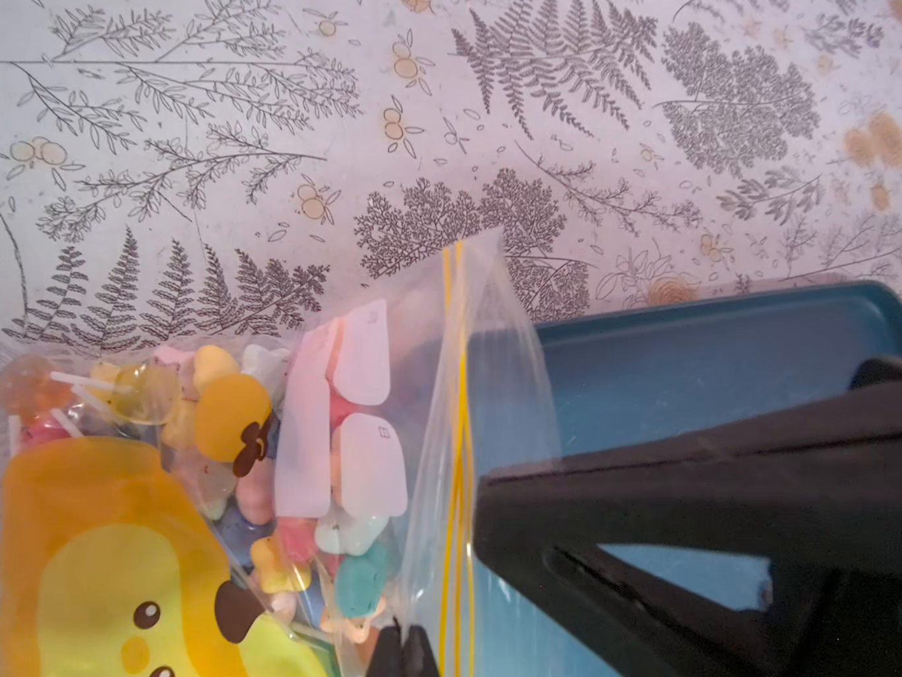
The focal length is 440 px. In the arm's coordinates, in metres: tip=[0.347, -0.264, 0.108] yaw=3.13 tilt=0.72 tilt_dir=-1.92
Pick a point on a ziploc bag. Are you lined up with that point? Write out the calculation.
Ziploc bag: pixel (153, 671)
Spot straight below the gripper: (343, 568)
Gap right in the image ≈ -0.060 m
Gap up in the image ≈ -0.018 m
Image right, in the arm's axes = (cos(yaw), sin(yaw)) = (cos(3.13), sin(3.13)) = (-1.000, 0.012)
Image up, in the arm's axes = (-sin(yaw), cos(yaw)) = (-0.012, -1.000)
Move = gap right × image right + gap up × image up = -0.060 × (-1.000, 0.012) + (-0.018) × (-0.012, -1.000) = (0.060, 0.017) m
Target = tip + move = (0.347, -0.264) + (0.060, 0.017) = (0.407, -0.247) m
Distance to move = √(0.060² + 0.017²) = 0.062 m
Lined up (within 0.02 m)? 0.062 ≥ 0.02, so no
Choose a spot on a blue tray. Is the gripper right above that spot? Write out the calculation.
Blue tray: pixel (668, 371)
Spot straight below the gripper: (343, 568)
Gap right in the image ≈ 0.174 m
Gap up in the image ≈ 0.088 m
Image right, in the arm's axes = (cos(yaw), sin(yaw)) = (cos(3.13), sin(3.13)) = (-1.000, 0.012)
Image up, in the arm's axes = (-sin(yaw), cos(yaw)) = (-0.012, -1.000)
Move = gap right × image right + gap up × image up = 0.174 × (-1.000, 0.012) + 0.088 × (-0.012, -1.000) = (-0.175, -0.086) m
Target = tip + move = (0.347, -0.264) + (-0.175, -0.086) = (0.172, -0.350) m
Distance to move = √((-0.175)² + (-0.086)²) = 0.195 m
Lined up (within 0.02 m)? 0.195 ≥ 0.02, so no
